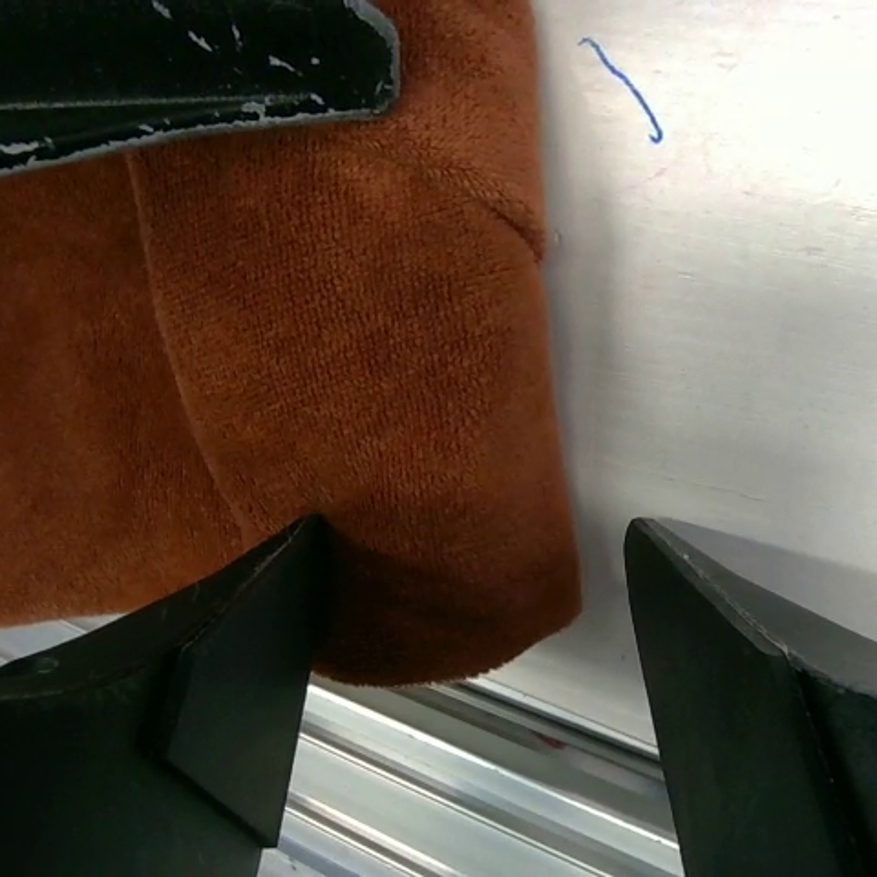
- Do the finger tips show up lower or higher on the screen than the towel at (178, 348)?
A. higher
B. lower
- B
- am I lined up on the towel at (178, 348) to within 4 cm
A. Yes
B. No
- B
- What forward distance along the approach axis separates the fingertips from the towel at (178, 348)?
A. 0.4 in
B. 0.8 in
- B
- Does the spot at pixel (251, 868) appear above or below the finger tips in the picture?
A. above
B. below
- B
